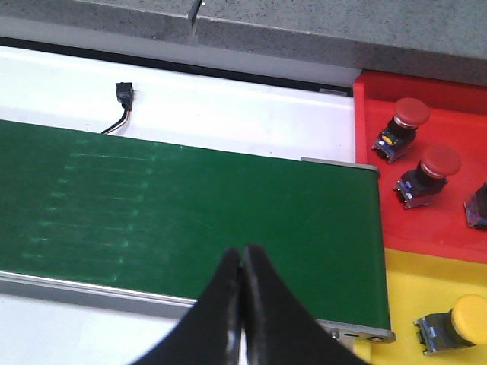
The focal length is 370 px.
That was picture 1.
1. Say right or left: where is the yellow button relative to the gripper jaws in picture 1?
right
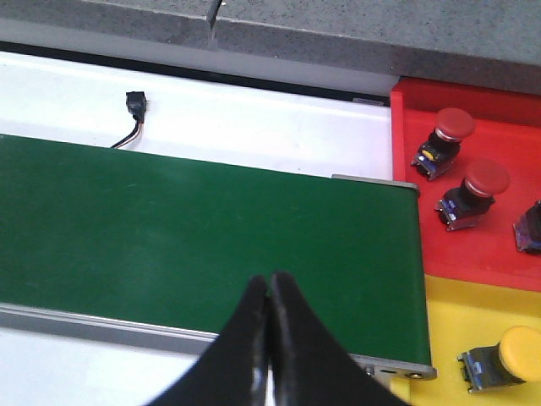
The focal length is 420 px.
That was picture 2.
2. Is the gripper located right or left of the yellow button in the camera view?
left
